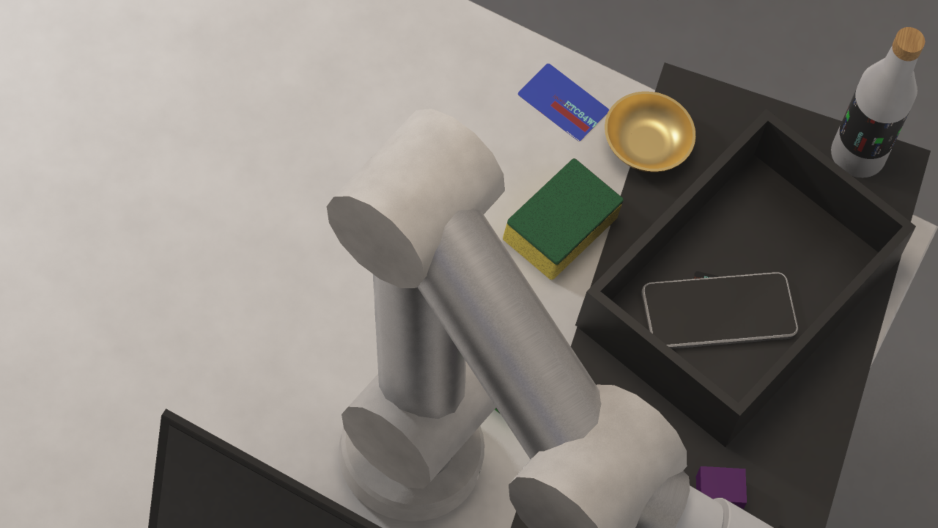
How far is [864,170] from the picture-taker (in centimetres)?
366.7

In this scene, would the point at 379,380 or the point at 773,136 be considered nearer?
the point at 379,380

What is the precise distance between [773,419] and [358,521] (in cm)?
70.3

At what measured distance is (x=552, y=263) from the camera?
3.54 meters

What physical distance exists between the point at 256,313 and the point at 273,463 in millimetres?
167

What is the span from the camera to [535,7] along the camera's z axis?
15.554 ft

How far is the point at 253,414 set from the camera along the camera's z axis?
3458 mm

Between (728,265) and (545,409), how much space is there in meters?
0.65

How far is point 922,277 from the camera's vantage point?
4.62 metres

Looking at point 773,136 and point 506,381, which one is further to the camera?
point 773,136

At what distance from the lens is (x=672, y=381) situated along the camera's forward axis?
3.49 m

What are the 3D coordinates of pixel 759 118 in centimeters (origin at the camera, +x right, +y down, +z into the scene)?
(30.3, -15.2, 361.0)

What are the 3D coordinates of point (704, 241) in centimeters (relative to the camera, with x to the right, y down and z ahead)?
(24.6, -2.3, 361.5)

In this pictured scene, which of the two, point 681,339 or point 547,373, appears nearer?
point 547,373

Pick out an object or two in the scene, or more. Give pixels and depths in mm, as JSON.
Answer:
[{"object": "sponge", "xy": [562, 218], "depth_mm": 3563}, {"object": "card", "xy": [563, 102], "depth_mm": 3676}]

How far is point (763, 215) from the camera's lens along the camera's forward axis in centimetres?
364.0

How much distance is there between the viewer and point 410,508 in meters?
3.40

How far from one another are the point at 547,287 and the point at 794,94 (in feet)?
4.07
